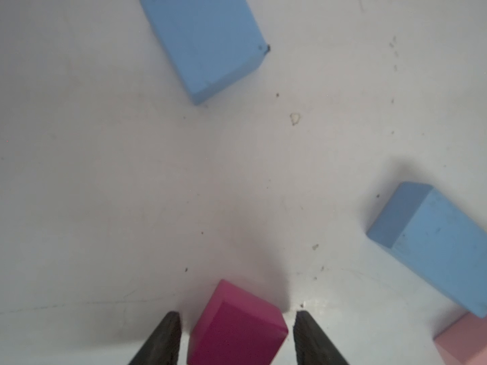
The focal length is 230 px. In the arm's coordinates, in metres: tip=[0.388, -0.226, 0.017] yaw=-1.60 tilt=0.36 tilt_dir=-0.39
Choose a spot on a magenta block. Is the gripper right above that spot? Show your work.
Magenta block: pixel (240, 332)
Going straight down, the gripper lands at: (238, 325)
Error right in the image ≈ -0.001 m
Error up in the image ≈ 0.006 m (as if seen from straight overhead; perspective puts the point's pixel below the landing spot)
Image right, in the arm's axes = (cos(yaw), sin(yaw)) = (cos(-1.60), sin(-1.60)) = (-0.029, -1.000)
Image up, in the arm's axes = (-sin(yaw), cos(yaw)) = (1.000, -0.029)
Move = error right · image right + error up · image up = -0.001 · (-0.029, -1.000) + 0.006 · (1.000, -0.029) = (0.006, 0.001) m
Target = tip + move = (0.388, -0.226) + (0.006, 0.001) = (0.394, -0.225) m
Length of the move = √(0.006² + 0.001²) = 0.006 m
Lined up (within 0.02 m)? 0.006 < 0.02, so yes
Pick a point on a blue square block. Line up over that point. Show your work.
Blue square block: pixel (422, 229)
Going straight down, the gripper lands at: (238, 325)
Error right in the image ≈ 0.069 m
Error up in the image ≈ 0.039 m
Image right, in the arm's axes = (cos(yaw), sin(yaw)) = (cos(-1.60), sin(-1.60)) = (-0.029, -1.000)
Image up, in the arm's axes = (-sin(yaw), cos(yaw)) = (1.000, -0.029)
Move = error right · image right + error up · image up = 0.069 · (-0.029, -1.000) + 0.039 · (1.000, -0.029) = (0.037, -0.070) m
Target = tip + move = (0.388, -0.226) + (0.037, -0.070) = (0.425, -0.296) m
Length of the move = √(0.037² + (-0.070)²) = 0.079 m
Lined up to begin with (within 0.02 m)? 0.079 ≥ 0.02, so no
